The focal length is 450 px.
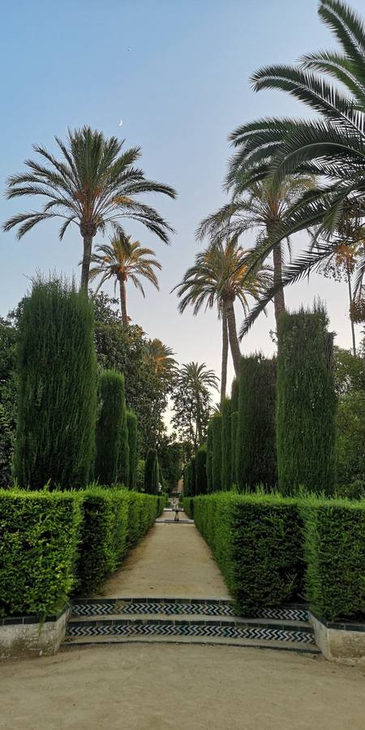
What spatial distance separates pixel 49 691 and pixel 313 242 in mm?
9029

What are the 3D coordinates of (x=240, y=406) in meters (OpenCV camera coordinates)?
(1.30, 0.93, 10.12)

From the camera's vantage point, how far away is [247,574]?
5.37 metres

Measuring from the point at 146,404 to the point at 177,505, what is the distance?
19008 mm

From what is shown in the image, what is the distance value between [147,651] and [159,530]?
13.9 m

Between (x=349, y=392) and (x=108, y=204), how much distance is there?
31.5ft

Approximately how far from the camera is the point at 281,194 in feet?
48.1

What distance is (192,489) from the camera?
28.5 m

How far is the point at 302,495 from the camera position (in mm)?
6043

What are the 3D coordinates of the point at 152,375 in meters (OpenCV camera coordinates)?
(-1.46, 0.49, 21.80)

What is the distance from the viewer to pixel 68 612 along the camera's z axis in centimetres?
531

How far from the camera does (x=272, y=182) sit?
862cm

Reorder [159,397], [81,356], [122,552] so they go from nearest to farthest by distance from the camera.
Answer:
[81,356] → [122,552] → [159,397]

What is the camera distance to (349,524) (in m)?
4.85

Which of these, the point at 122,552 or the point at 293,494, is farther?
the point at 122,552

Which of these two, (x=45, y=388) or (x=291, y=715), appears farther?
(x=45, y=388)

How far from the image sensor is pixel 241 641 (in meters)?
5.03

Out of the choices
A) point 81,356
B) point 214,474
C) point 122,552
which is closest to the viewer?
point 81,356

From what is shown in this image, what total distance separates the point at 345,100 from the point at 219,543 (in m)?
8.83

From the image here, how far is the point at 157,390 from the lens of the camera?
2189 cm

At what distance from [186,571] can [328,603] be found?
375cm

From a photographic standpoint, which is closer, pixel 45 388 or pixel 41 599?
pixel 41 599

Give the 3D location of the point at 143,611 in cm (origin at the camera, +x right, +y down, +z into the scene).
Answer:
(-48, 303, 558)
